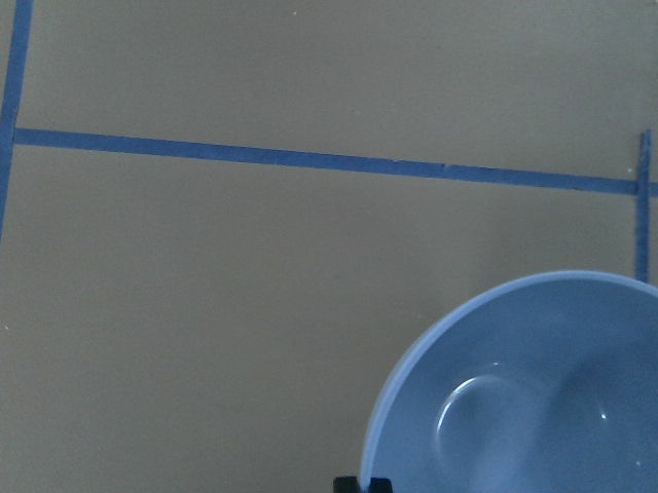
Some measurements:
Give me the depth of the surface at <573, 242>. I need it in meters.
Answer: 0.306 meters
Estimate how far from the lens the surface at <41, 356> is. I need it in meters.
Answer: 0.278 meters
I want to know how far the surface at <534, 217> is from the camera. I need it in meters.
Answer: 0.305 meters
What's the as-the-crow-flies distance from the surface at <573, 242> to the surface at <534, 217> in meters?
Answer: 0.030 meters
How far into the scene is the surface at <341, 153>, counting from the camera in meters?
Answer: 0.299 meters
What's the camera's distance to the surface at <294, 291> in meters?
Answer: 0.291 meters
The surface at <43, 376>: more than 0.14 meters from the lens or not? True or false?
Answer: True
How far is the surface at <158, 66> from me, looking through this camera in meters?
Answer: 0.295 meters
